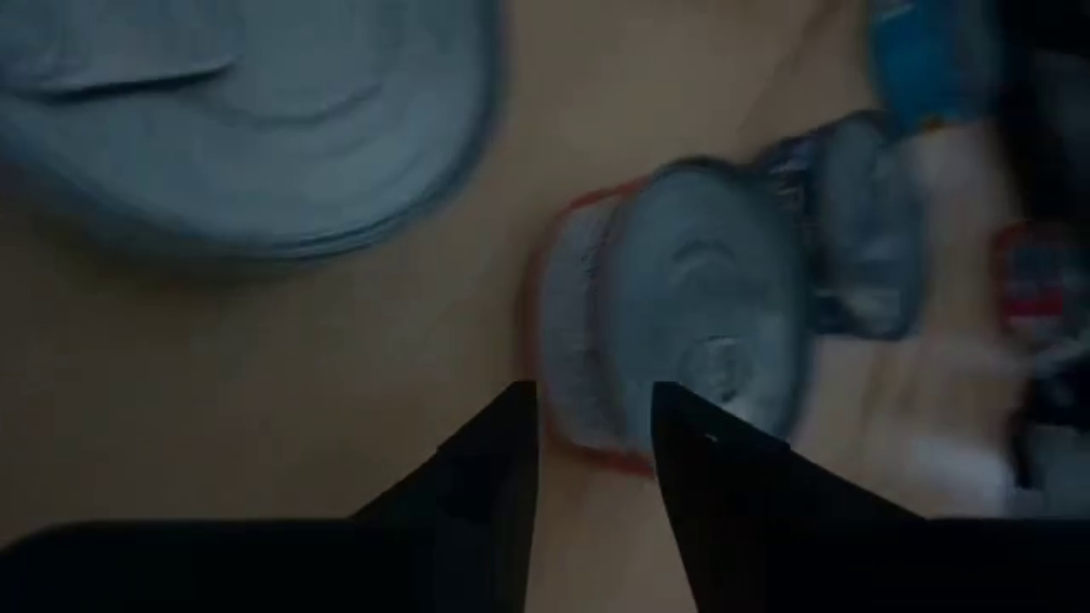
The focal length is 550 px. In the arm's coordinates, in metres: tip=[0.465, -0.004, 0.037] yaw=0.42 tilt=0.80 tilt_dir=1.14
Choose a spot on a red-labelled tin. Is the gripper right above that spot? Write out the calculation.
Red-labelled tin: pixel (683, 348)
Where the gripper would land: (501, 403)
Offset right in the image ≈ 0.031 m
Offset up in the image ≈ 0.013 m
Image right, in the arm's axes = (cos(yaw), sin(yaw)) = (cos(0.42), sin(0.42)) = (0.913, 0.408)
Image up, in the arm's axes = (-sin(yaw), cos(yaw)) = (-0.408, 0.913)
Move = offset right × image right + offset up × image up = 0.031 × (0.913, 0.408) + 0.013 × (-0.408, 0.913) = (0.023, 0.025) m
New position = tip + move = (0.465, -0.004) + (0.023, 0.025) = (0.488, 0.021) m
Length of the move = √(0.023² + 0.025²) = 0.034 m
Lined up (within 0.02 m)? 0.034 ≥ 0.02, so no
